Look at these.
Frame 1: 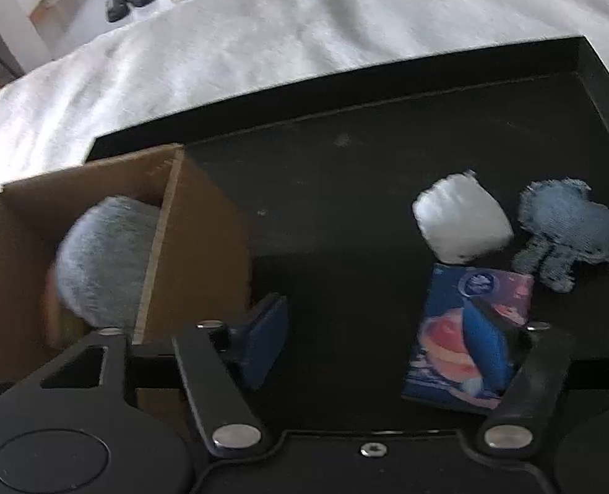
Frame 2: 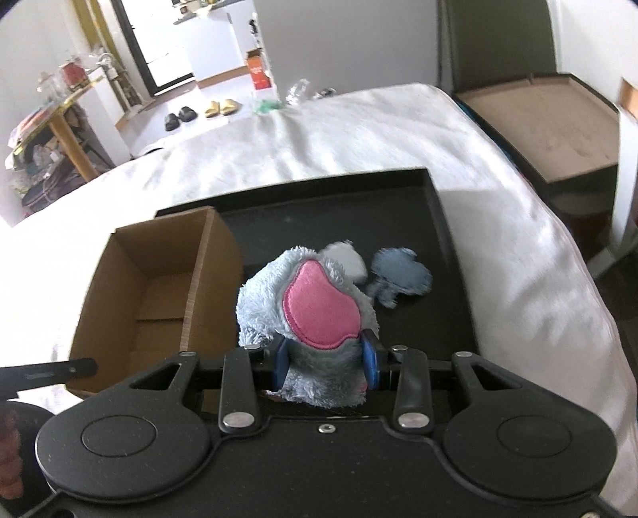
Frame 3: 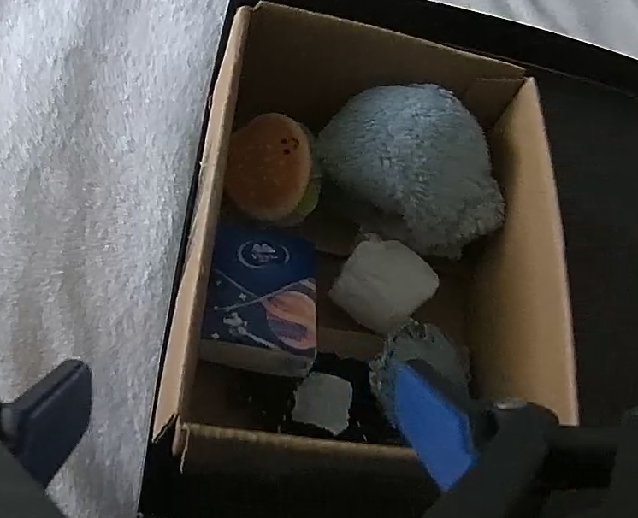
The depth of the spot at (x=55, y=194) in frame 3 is 31.2 cm.
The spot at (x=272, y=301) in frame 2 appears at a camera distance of 12.4 cm.
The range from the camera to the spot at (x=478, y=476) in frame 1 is 5.0 cm.
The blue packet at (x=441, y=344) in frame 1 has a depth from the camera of 19.5 cm.
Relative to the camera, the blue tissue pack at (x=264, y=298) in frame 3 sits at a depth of 27.1 cm.
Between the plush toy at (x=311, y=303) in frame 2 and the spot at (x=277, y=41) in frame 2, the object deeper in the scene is the spot at (x=277, y=41) in frame 2.
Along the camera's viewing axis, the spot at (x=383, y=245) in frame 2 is 32.1 cm out.
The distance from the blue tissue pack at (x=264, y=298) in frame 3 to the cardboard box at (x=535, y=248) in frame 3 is 12.1 cm.
